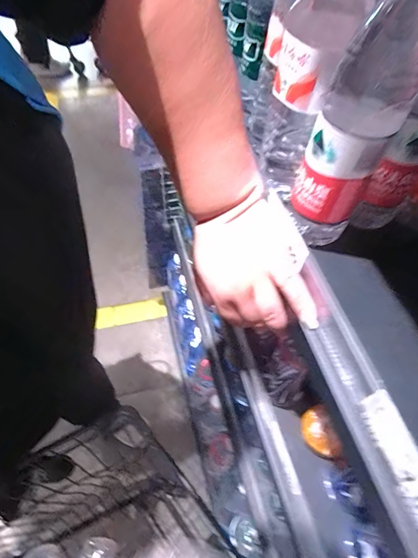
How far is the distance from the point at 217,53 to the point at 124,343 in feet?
4.294

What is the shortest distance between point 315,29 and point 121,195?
162.5 cm

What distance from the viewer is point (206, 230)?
35.2 cm

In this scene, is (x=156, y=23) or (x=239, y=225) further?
(x=239, y=225)

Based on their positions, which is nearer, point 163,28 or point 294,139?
point 163,28

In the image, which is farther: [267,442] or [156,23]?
[267,442]

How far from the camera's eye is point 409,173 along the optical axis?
1.039 feet

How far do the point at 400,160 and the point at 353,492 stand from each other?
378mm

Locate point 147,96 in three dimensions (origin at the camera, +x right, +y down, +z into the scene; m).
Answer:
(-0.052, -0.155, 0.300)

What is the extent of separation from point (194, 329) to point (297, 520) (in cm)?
61.1

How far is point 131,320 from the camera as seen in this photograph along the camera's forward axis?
1.546 metres

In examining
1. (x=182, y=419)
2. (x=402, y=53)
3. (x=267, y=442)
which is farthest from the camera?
(x=182, y=419)

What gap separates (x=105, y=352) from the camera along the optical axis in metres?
1.429

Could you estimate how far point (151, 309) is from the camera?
1.574 metres

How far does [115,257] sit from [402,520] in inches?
69.88

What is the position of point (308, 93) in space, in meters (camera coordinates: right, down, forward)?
(0.085, -0.157, 0.302)

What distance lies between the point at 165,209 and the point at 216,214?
0.801 metres

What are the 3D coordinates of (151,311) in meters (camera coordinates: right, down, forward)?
(-0.265, 0.152, 1.569)

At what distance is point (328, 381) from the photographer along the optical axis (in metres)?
0.281

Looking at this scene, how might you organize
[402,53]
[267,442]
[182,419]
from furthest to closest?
[182,419], [267,442], [402,53]

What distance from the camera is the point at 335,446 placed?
44.9cm

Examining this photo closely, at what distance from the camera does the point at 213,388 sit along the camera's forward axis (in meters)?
0.904

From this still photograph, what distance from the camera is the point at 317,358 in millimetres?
295
